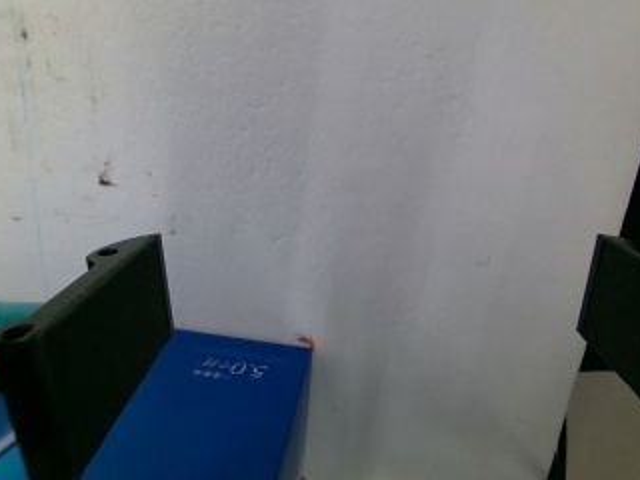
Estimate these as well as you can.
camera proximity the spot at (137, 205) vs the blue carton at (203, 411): the blue carton at (203, 411)
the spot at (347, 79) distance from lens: 20 cm
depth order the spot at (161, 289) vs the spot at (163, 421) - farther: the spot at (163, 421)
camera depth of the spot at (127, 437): 17 cm
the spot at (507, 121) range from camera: 19 cm
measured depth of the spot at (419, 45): 19 cm
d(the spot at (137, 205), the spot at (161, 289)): 14 cm
